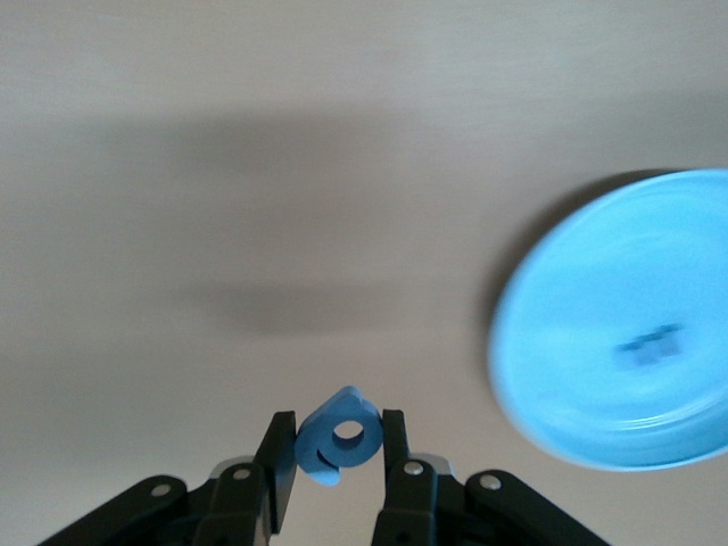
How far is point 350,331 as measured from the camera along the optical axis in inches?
11.27

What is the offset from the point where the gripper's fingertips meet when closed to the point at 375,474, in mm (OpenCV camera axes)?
(18, 90, 165)

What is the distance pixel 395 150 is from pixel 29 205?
22.1 centimetres

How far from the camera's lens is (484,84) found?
232mm

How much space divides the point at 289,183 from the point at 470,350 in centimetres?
15.6

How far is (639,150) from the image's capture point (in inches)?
9.51

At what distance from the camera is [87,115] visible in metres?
0.243

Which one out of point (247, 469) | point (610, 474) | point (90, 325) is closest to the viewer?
point (247, 469)

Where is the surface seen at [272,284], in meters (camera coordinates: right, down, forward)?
(-0.059, 0.006, 0.276)

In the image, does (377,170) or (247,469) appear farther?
(377,170)

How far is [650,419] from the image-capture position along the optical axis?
0.295 metres

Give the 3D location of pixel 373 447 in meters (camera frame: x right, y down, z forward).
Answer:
(0.002, 0.057, 0.145)

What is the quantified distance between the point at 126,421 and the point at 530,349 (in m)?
0.287

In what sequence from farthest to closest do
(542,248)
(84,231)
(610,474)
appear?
(610,474) > (84,231) > (542,248)

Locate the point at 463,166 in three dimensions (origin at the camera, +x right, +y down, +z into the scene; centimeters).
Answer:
(5.4, -6.1, 24.7)

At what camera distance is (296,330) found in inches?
11.31

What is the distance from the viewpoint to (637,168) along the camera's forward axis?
0.245 metres

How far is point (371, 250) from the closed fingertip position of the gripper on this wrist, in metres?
0.127

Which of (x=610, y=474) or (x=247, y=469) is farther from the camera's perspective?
(x=610, y=474)

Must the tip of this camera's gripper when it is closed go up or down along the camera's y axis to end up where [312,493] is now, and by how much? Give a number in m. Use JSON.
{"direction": "down", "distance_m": 0.108}

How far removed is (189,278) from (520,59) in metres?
0.228

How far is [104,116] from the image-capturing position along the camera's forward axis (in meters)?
0.243

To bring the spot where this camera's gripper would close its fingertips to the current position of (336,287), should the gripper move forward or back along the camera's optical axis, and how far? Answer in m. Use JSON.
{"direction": "forward", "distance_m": 0.112}

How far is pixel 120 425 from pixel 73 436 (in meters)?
0.039

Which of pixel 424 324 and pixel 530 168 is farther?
pixel 424 324

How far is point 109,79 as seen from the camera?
23.6cm

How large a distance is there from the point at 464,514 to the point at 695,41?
256 millimetres
